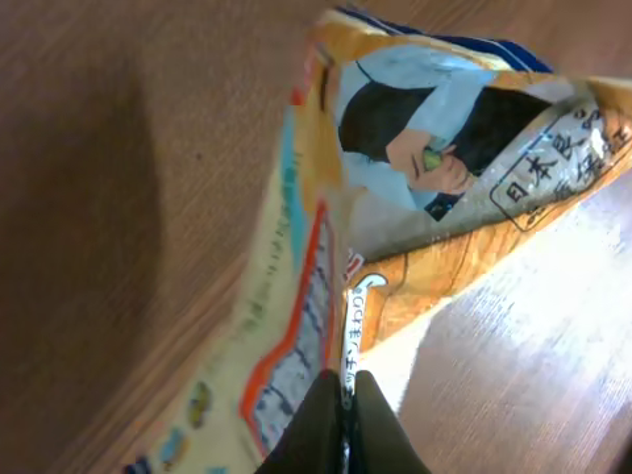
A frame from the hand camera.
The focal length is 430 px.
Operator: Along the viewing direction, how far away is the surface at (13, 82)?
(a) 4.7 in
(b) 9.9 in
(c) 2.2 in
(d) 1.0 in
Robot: b
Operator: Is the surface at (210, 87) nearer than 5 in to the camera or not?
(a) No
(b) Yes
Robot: a
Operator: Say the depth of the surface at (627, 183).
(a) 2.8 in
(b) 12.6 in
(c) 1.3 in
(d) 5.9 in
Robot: b
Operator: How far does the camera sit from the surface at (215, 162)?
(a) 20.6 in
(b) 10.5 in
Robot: b
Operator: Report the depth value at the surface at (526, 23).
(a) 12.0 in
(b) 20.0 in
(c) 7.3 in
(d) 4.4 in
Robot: a
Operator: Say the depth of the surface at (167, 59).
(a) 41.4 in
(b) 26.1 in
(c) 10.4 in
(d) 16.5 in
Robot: c
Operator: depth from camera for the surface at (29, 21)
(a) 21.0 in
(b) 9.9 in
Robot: b
